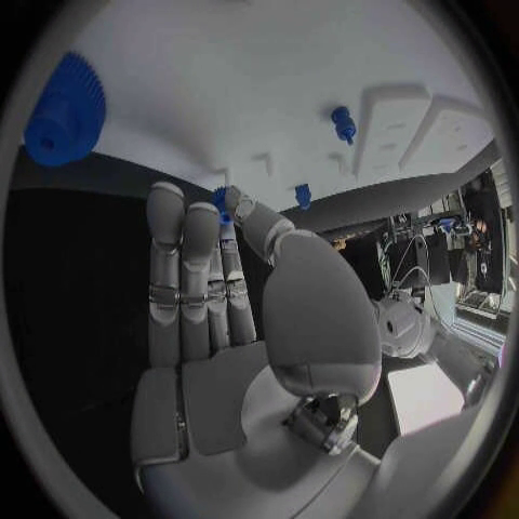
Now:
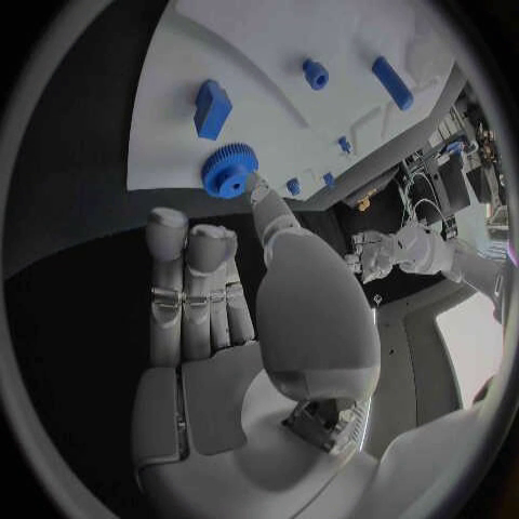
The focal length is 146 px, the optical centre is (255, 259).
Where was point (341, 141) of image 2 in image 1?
[340, 112]
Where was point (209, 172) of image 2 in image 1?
moved
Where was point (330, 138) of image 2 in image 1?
[313, 92]
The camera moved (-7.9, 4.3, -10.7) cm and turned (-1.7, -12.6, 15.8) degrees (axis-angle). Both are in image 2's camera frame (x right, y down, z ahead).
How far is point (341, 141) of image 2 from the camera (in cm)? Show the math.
Match in image 1: (340, 112)
Lens distortion: too large to triangulate
Estimated depth ≈ 16.4 cm
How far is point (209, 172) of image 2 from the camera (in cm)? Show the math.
Match in image 1: it moved, so can't triangulate
Estimated depth ≈ 11.9 cm
